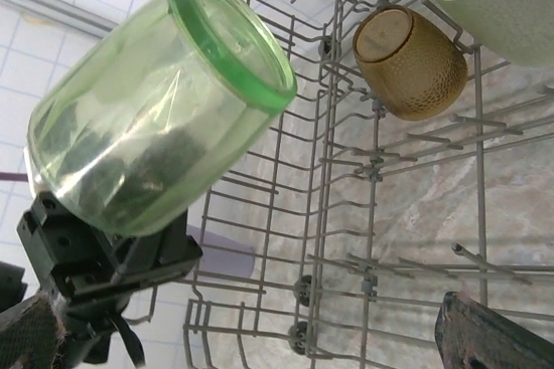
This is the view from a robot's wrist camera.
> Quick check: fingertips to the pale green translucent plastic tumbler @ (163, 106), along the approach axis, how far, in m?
0.066 metres
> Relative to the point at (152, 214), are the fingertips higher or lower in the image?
Lower
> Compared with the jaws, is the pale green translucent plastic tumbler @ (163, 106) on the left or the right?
Left
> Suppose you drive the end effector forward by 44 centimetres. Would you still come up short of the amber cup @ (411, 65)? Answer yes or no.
No
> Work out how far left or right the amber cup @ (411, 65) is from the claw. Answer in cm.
Right 12.3 centimetres
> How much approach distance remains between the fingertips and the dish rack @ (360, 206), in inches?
12.3 inches
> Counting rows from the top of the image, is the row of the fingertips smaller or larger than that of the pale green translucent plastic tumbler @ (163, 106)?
Larger
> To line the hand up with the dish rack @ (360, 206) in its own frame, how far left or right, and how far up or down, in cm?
Right 13.1 centimetres / down 15.6 centimetres
